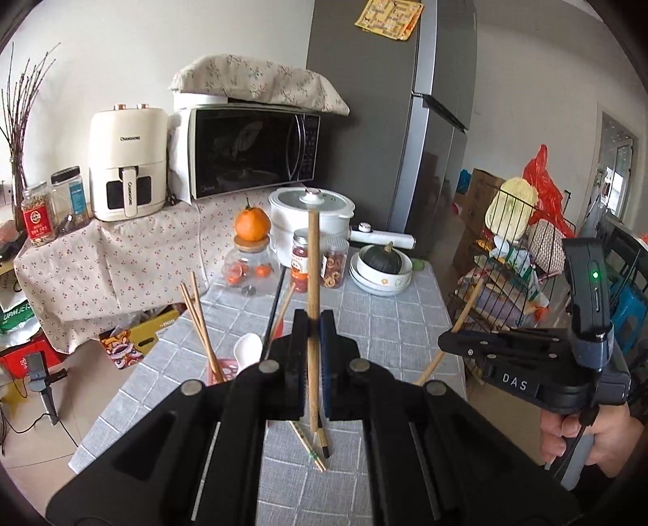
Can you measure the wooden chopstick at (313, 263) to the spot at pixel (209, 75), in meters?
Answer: ~0.553m.
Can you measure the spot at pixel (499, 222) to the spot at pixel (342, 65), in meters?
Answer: ~0.837m.
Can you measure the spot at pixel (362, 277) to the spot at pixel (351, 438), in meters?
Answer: ~0.393m.
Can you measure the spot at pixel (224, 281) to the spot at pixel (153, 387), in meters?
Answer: ~0.333m.
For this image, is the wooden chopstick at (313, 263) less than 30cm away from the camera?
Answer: Yes.
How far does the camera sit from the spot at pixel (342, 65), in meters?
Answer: ~0.804m.
